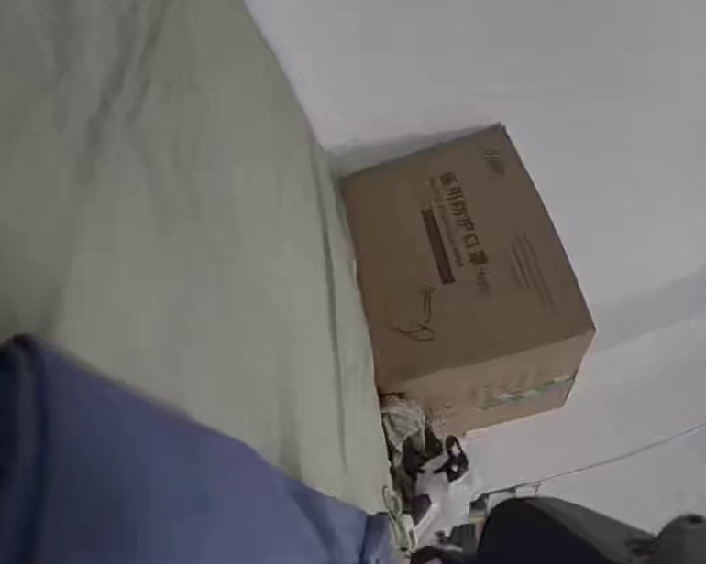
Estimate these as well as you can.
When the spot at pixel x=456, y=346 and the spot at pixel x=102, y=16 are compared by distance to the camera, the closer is the spot at pixel x=102, y=16.
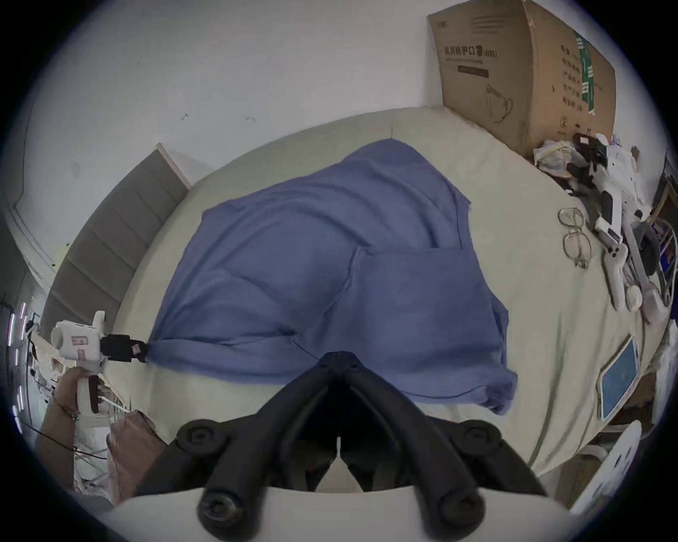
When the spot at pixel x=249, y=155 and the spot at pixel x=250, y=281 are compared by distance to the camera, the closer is the spot at pixel x=250, y=281.
